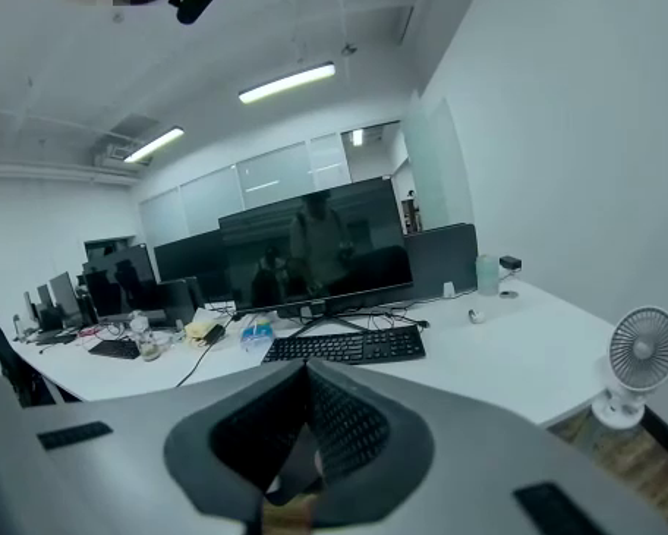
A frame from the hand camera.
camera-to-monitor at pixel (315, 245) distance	696 mm.
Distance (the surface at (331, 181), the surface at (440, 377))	2890 mm.
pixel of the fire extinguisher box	Not in frame.
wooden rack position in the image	Wooden rack not visible.
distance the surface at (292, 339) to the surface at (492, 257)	721 mm.
